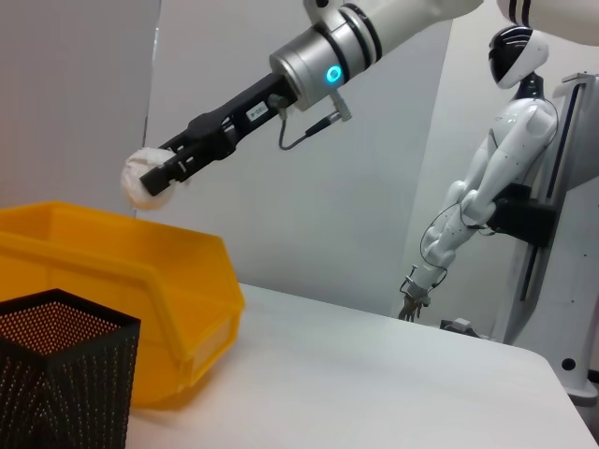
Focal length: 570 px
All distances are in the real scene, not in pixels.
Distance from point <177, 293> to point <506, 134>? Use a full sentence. The estimated distance from point <177, 293> to point <506, 134> is 1574 millimeters.
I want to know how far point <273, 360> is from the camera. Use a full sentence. The camera is separated from point <273, 360> by 588 millimeters.
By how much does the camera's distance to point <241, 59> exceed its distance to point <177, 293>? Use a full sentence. Measured from the camera, point <241, 59> sits behind point <177, 293> by 251 millimeters.
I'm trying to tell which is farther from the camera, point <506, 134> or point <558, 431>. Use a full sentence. Of point <506, 134> and point <558, 431>, the more distant from the viewpoint is point <506, 134>.
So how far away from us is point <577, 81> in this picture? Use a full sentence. The camera sees point <577, 81> at a depth of 1846 millimeters.
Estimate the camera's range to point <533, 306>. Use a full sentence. From the viewpoint of this photo, point <533, 306> is 2035 millimeters away.
